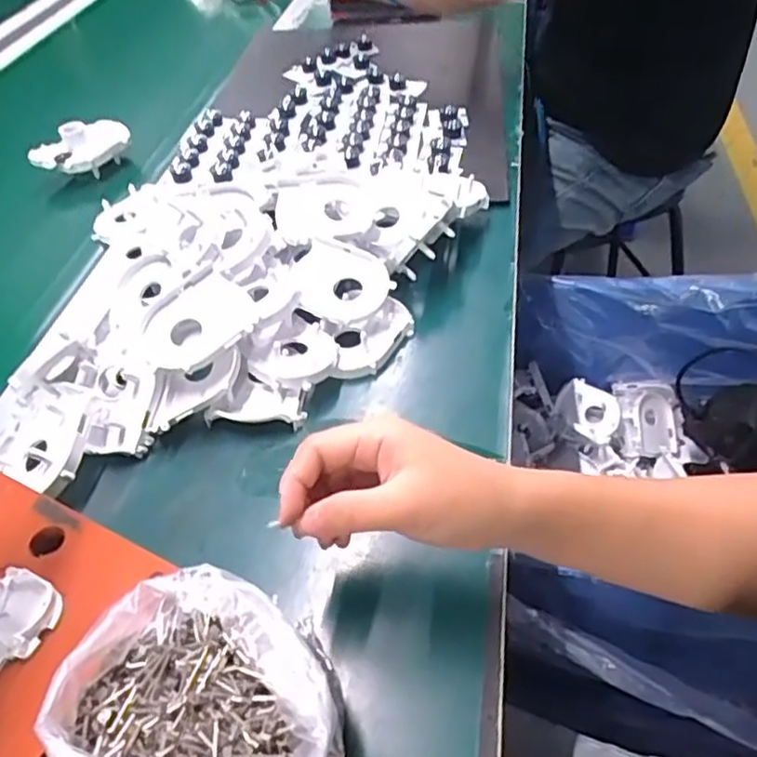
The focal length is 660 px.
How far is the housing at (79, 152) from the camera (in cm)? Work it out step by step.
Edges: (29, 150), (120, 163)
True span ≈ 10.1 cm
Apparent span = √((120 − 29)² + (163 − 150)²) = 92 px
Depth = focal length × true span / apparent span = 660 × 10.1 / 92 = 72.5 cm
